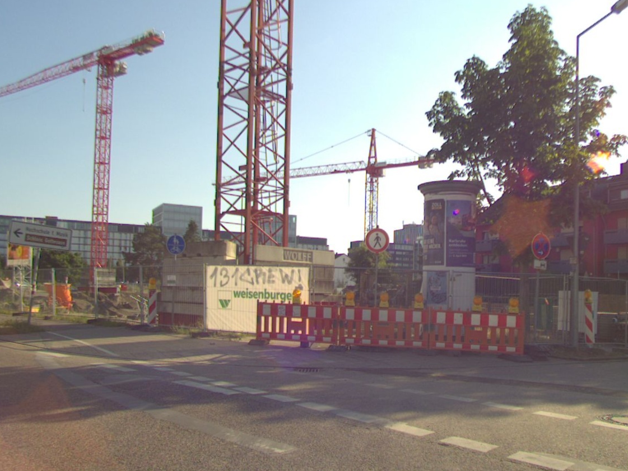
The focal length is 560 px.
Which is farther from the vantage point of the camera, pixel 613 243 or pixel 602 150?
pixel 613 243

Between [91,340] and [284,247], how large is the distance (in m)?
7.15

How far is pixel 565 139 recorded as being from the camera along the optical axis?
15.7 m

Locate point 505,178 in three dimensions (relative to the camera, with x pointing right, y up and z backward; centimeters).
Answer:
(542, 154, -1559)

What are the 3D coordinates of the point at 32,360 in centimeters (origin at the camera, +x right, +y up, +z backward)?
(-517, -226, -1050)

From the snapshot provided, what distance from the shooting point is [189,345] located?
13.4 meters

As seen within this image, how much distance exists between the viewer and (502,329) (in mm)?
15414

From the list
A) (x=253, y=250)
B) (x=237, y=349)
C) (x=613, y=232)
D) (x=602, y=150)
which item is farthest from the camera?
(x=613, y=232)

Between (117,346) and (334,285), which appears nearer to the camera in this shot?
(117,346)

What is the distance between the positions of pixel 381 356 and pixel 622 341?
32.6 ft

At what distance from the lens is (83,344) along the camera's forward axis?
1374cm

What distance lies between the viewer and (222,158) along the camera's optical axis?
2175cm

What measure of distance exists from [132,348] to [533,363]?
8.97 m

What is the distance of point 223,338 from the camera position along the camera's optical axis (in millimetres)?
14876

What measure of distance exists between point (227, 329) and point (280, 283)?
6.73ft

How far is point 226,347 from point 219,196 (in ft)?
31.8

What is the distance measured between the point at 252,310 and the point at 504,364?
6566 mm

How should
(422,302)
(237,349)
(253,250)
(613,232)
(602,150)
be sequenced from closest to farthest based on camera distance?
(237,349) < (602,150) < (422,302) < (253,250) < (613,232)

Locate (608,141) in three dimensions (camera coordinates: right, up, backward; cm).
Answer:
(795, 245, -1480)

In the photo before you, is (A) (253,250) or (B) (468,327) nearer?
(B) (468,327)

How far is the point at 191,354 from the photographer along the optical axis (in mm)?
11940

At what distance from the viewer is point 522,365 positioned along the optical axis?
11324mm

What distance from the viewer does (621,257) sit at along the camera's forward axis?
50.5m
